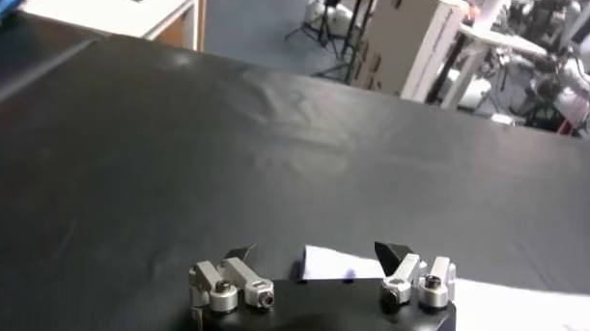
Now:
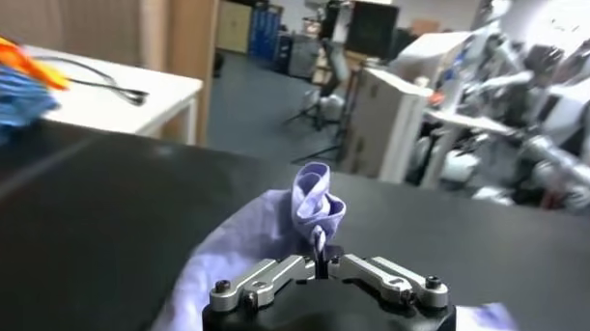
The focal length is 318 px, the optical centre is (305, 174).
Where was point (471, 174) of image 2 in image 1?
[482, 100]
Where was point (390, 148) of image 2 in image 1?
[415, 67]
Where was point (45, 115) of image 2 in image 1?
[22, 6]
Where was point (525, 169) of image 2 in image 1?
[543, 96]
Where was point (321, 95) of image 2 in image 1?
[326, 4]
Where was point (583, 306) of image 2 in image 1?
out of view
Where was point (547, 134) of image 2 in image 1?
[579, 58]
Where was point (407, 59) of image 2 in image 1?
out of view
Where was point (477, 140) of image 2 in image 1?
[502, 62]
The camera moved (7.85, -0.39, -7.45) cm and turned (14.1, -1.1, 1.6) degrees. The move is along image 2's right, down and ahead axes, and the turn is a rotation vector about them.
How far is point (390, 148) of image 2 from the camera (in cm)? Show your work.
In image 1: (415, 67)
Lens distortion: small
Without the rotation = (415, 67) rotated by (-14.1, 1.1, -1.6) degrees = (414, 146)
Disparity in x = 414 - 390 = 24 px
Pixels from centre = 414 - 305 = 109 px
Depth = (focal length * move right - pixels from centre * move ahead) / disparity = (318 * 7.85 - 109 * (-7.45)) / 24 = (2496.3 - (-812.05)) / 24 = 3308.35 / 24 = 137.8 cm
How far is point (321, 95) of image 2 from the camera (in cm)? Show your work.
In image 1: (326, 4)
Lens distortion: small
Without the rotation = (326, 4) rotated by (-14.1, 1.1, -1.6) degrees = (327, 94)
Disparity in x = 327 - 321 = 6 px, too small to triangulate
Estimated depth: about 387.4 cm
